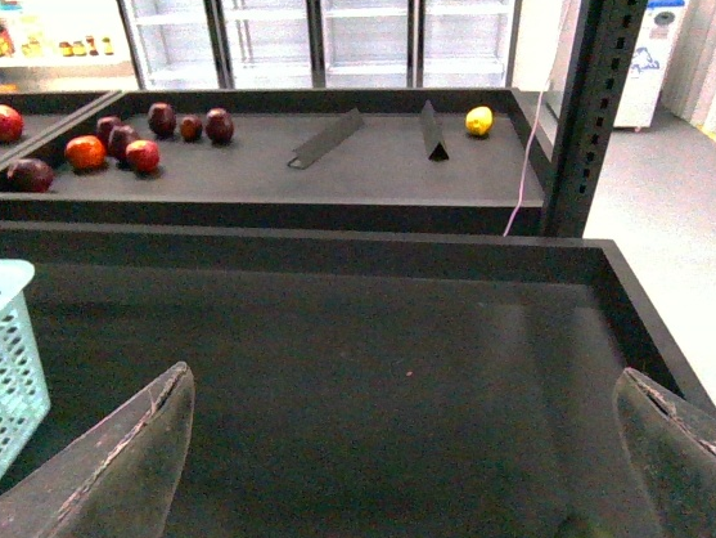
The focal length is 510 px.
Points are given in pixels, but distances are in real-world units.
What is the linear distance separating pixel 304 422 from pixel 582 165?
51.8 cm

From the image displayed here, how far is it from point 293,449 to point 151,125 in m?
1.16

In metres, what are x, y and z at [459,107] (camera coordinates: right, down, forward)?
(0.294, -0.467, 1.478)

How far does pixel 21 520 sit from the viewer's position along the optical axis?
0.06 meters

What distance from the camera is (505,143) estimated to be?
1.28 metres

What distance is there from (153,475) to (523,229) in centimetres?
85.3

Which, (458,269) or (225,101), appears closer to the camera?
(458,269)

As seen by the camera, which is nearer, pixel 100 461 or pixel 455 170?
pixel 100 461

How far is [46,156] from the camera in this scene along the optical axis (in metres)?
1.24

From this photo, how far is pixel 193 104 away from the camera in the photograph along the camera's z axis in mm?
1562

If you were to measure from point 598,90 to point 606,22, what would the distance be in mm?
81

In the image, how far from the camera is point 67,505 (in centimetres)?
6.5

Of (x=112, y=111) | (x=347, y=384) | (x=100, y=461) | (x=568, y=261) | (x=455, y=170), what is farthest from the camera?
(x=112, y=111)

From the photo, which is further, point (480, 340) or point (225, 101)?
point (225, 101)

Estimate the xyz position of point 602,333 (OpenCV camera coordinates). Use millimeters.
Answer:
(341, 91, 708)

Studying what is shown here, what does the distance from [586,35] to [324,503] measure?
2.087 feet

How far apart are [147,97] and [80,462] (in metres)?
1.70

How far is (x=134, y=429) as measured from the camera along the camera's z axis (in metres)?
0.08

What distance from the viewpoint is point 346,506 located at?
50.3cm

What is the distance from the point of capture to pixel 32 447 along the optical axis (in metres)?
0.56

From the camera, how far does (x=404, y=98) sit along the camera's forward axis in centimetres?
148.4

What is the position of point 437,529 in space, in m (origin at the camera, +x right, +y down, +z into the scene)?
(0.075, 0.246, 0.479)

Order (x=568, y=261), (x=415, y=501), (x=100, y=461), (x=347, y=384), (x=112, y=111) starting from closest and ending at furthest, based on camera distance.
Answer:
(x=100, y=461), (x=415, y=501), (x=347, y=384), (x=568, y=261), (x=112, y=111)
